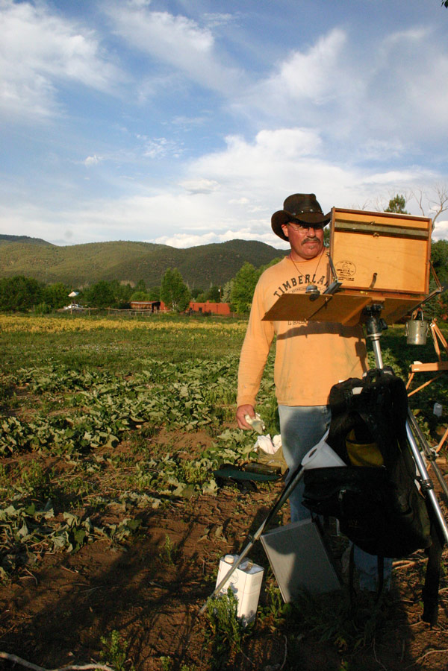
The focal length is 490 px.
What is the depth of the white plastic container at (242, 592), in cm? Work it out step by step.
Edge pixels: (248, 559), (238, 618)
Actual size: about 30.8 cm
Apparent size = sqrt((248 - 238)^2 + (618 - 559)^2) = 60 px
Depth = focal length * actual size / apparent size = 490 * 30.8 / 60 = 251.5 cm
